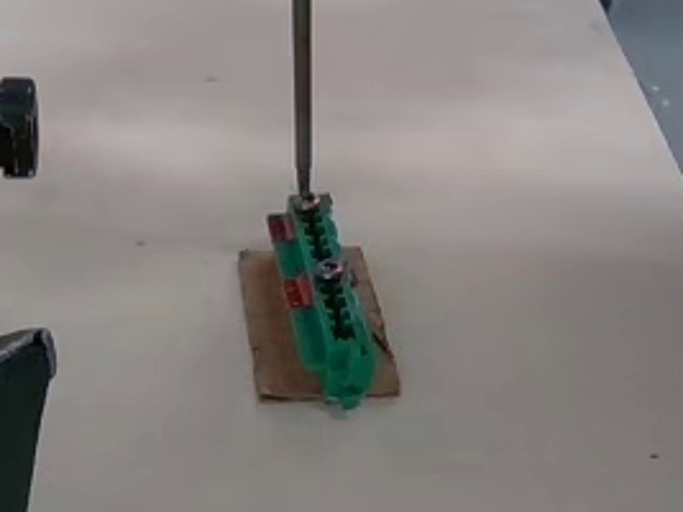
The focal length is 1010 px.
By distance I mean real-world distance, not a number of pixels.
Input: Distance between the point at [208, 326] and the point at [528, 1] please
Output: The vector from the point at [208, 326] to the point at [528, 1] has a length of 170 mm.
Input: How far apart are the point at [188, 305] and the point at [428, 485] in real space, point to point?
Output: The vector from the point at [188, 305] to the point at [428, 485] has a length of 62 mm.
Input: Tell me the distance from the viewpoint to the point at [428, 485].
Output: From the lens, the point at [428, 485] is about 182 mm away.
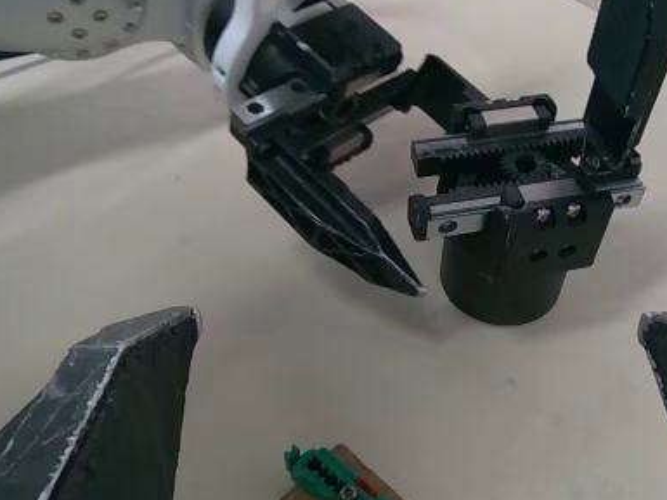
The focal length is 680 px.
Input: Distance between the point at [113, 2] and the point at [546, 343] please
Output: The vector from the point at [113, 2] to the point at [546, 343] has a length of 205 mm.
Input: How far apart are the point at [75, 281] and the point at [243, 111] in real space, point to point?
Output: The vector from the point at [75, 281] to the point at [243, 111] has a length of 97 mm.
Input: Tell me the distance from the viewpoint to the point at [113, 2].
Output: From the lens, the point at [113, 2] is about 263 mm away.
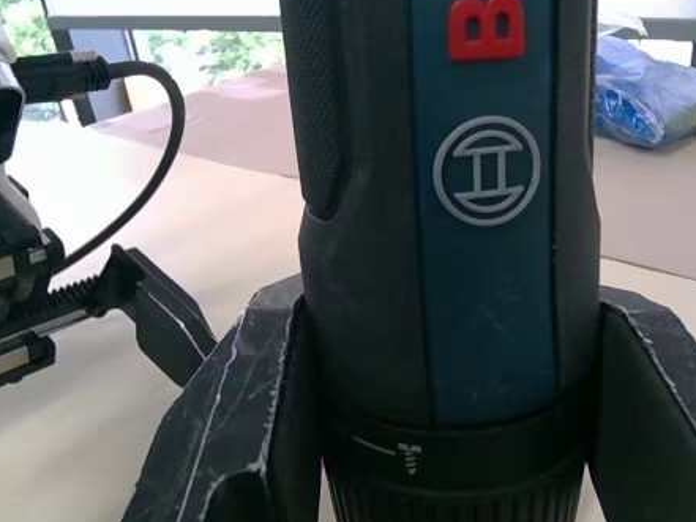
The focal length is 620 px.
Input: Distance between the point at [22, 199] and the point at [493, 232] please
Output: The vector from the point at [22, 199] to the point at [493, 232] has a length of 186 mm.
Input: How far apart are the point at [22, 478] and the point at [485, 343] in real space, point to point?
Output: The vector from the point at [22, 478] to the point at [485, 343] has a length of 258 mm.
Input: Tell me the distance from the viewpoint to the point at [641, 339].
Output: From the lens, the point at [641, 339] is about 70 mm away.
